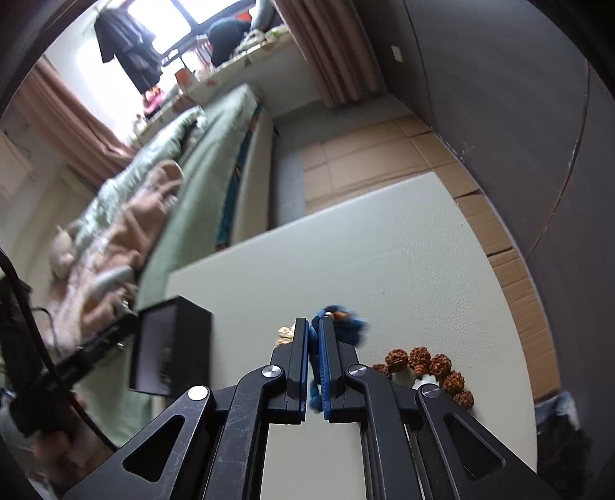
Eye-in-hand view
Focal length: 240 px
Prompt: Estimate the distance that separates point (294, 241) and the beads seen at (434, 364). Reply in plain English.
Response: It's about 206 mm.

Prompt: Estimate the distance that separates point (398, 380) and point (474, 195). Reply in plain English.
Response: It's about 787 mm.

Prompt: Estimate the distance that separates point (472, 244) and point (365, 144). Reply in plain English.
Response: It's about 1021 mm.

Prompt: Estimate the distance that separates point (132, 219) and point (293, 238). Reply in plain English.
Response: It's about 453 mm.

